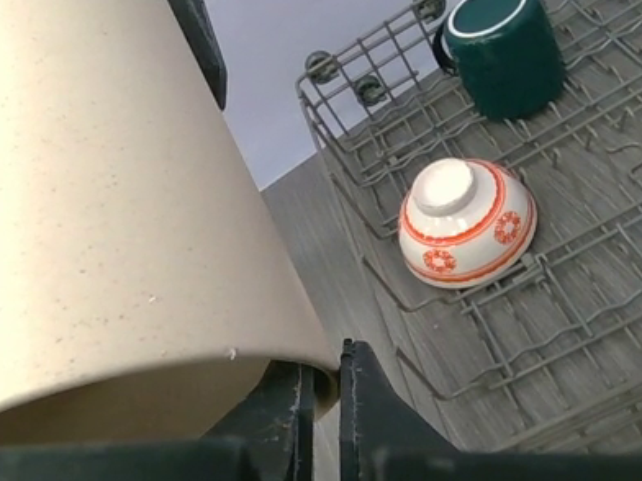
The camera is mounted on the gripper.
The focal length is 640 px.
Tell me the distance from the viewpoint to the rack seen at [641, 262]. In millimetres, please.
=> In this image, the depth of the rack seen at [641, 262] is roughly 441 mm.
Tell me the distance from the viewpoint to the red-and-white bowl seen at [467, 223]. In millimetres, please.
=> In this image, the depth of the red-and-white bowl seen at [467, 223] is roughly 471 mm.
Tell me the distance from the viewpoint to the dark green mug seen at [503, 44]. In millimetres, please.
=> In this image, the depth of the dark green mug seen at [503, 44] is roughly 517 mm.
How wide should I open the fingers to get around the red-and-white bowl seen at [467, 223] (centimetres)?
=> The red-and-white bowl seen at [467, 223] is approximately 10 cm in width.
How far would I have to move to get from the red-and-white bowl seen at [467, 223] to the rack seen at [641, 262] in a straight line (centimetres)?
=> The vector from the red-and-white bowl seen at [467, 223] to the rack seen at [641, 262] has a length of 12 cm.
